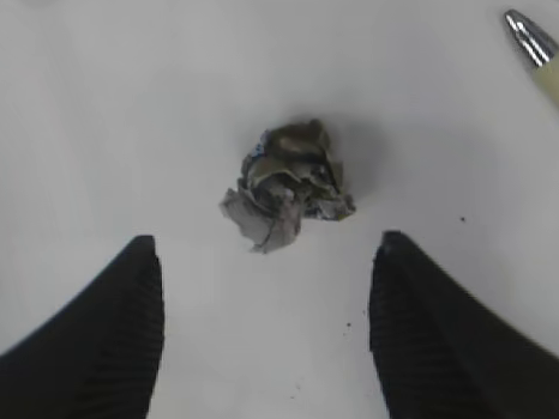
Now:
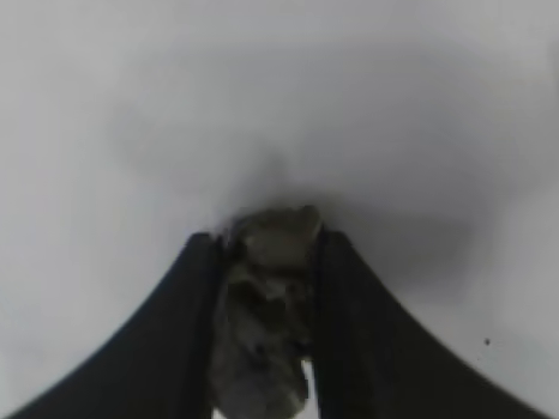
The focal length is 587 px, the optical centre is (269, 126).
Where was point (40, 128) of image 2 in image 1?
[161, 76]
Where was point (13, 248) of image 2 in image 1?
[139, 161]
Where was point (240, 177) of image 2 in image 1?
[290, 106]
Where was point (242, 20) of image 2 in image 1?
[292, 1]
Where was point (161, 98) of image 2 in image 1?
[239, 54]
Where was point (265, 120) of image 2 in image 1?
[306, 66]
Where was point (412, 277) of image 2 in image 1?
[406, 173]
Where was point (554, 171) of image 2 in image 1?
[496, 95]
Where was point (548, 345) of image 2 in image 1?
[502, 221]
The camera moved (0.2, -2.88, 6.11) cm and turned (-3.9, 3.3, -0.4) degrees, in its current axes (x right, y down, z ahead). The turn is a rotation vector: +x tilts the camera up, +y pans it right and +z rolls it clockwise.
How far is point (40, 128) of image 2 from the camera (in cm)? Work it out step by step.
Same point in image 1: (161, 76)
Lens distortion: small
Corrected for the turn = (161, 76) rotated by (3.9, -3.3, 0.4) degrees = (125, 34)
Parallax in y = 34 - 128 = -94 px
Pixels from centre = 34 - 126 = -92 px
Depth = (focal length * move down - pixels from centre * move ahead) / parallax = (587 * (-2.88) - (-92) * 6.11) / (-94) = (-1690.56 - (-562.12)) / (-94) = -1128.44 / (-94) = 12.0 cm
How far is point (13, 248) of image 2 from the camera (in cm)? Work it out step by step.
Same point in image 1: (139, 161)
Lens distortion: small
Corrected for the turn = (139, 161) rotated by (3.9, -3.3, 0.4) degrees = (103, 120)
Parallax in y = 120 - 248 = -128 px
Pixels from centre = 120 - 126 = -6 px
Depth = (focal length * move down - pixels from centre * move ahead) / parallax = (587 * (-2.88) - (-6) * 6.11) / (-128) = (-1690.56 - (-36.66)) / (-128) = -1653.9 / (-128) = 12.9 cm
